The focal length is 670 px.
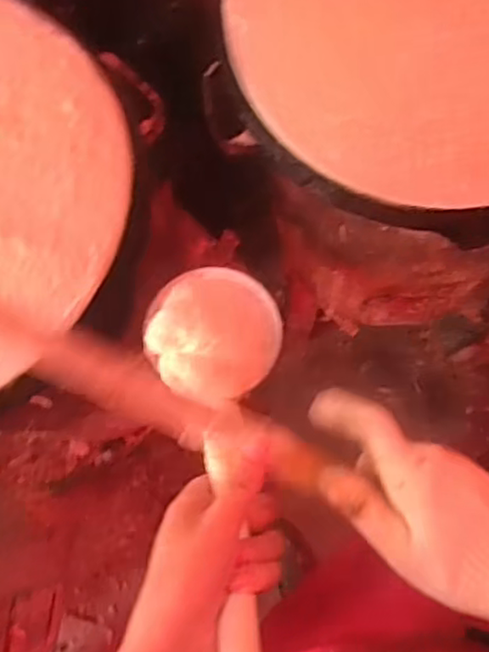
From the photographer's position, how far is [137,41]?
0.982 m

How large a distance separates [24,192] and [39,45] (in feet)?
0.437

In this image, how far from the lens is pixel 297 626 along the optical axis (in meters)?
0.696

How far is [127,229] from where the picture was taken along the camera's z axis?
0.557m

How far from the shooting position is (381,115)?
559 millimetres

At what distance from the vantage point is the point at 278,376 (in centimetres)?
133.2

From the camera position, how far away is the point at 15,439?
1307mm

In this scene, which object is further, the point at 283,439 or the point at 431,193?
the point at 431,193

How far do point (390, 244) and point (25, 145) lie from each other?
0.343 m

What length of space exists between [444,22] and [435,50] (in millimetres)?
26

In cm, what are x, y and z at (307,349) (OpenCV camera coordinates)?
(12.8, 4.5, 131.6)

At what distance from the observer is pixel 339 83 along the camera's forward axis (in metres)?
0.570

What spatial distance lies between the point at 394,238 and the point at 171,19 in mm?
538

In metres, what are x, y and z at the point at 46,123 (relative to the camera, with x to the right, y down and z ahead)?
(-0.161, -0.167, 0.573)

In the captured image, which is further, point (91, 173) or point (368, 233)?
point (368, 233)

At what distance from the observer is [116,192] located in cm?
56.1

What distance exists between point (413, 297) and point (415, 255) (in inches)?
6.64

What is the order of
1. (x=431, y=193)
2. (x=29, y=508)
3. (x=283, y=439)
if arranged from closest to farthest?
(x=283, y=439) < (x=431, y=193) < (x=29, y=508)

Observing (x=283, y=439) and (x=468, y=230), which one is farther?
(x=468, y=230)

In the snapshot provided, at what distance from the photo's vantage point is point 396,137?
55.2 cm

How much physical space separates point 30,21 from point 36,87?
6.7 cm

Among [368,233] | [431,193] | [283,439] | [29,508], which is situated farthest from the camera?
[29,508]

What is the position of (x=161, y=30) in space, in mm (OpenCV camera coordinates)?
(-114, -422, 975)
